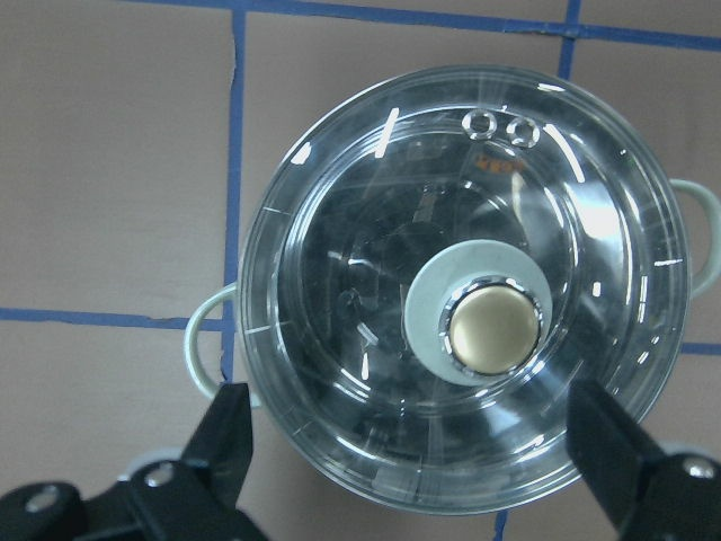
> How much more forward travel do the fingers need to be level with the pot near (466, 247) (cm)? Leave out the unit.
9
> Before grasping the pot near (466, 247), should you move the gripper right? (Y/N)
Y.
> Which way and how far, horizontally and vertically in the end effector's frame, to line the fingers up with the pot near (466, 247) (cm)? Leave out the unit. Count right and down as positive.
[3, -3]
